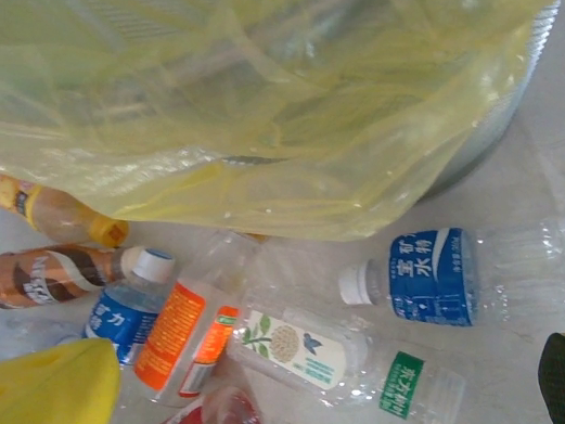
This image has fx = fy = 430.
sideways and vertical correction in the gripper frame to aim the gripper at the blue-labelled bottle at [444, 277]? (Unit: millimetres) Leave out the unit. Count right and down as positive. [+72, +85]
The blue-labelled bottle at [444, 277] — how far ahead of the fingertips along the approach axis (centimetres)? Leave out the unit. 14.4
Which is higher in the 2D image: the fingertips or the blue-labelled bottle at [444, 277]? the blue-labelled bottle at [444, 277]
